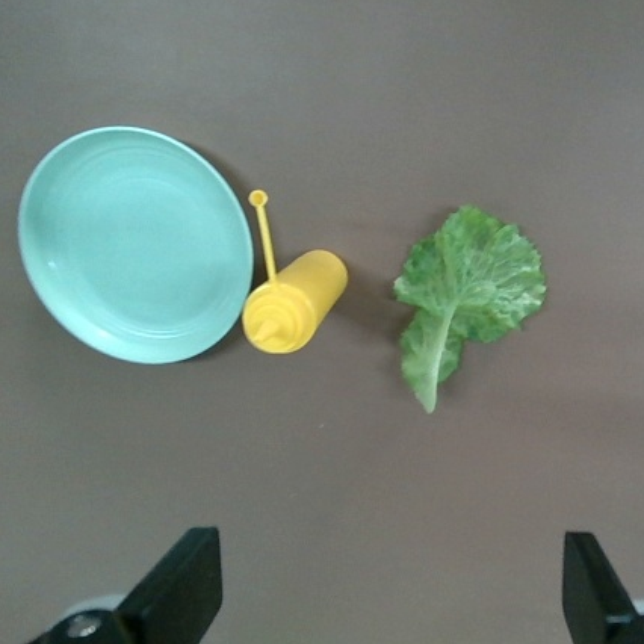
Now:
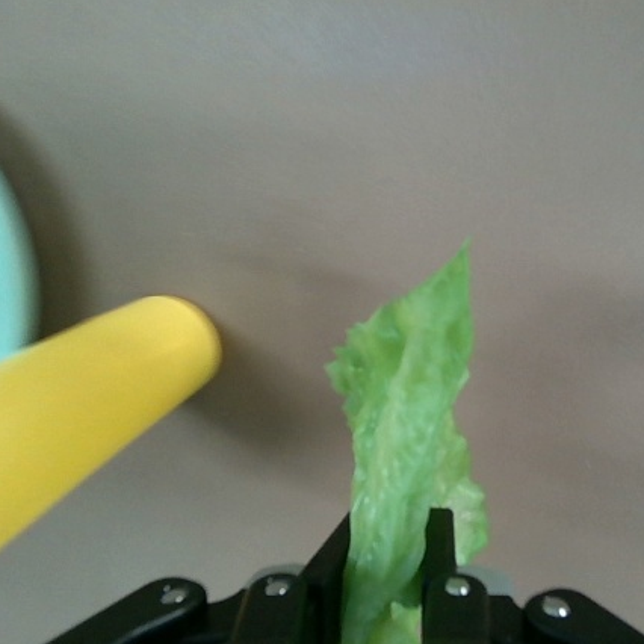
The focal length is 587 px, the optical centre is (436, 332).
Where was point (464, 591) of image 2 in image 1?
on the gripper
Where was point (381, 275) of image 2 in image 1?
[429, 224]
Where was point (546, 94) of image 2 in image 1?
[498, 130]
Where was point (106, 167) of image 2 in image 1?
[283, 187]
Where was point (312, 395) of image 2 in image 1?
[397, 293]
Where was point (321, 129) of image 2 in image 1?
[393, 156]
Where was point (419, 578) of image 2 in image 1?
moved
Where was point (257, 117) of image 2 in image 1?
[362, 154]
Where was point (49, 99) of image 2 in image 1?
[252, 156]
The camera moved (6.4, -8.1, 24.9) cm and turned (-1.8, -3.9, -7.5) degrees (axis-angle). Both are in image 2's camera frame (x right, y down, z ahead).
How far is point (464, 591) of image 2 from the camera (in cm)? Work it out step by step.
Match in image 1: it moves with the camera, so can't triangulate
Depth by eye: about 11.5 cm
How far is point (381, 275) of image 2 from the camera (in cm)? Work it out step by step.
Match in image 1: (429, 224)
Lens distortion: small
Without the rotation = (429, 224) rotated by (1.8, 3.9, 7.5) degrees = (484, 207)
Parallax in x = 484 - 381 = 103 px
Pixels from centre = 484 - 436 = 48 px
Depth = (focal length * move right - pixels from centre * move ahead) / parallax = (587 * 6.4 - 48 * 24.9) / 103 = (3756.8 - 1195.2) / 103 = 2561.6 / 103 = 24.9 cm
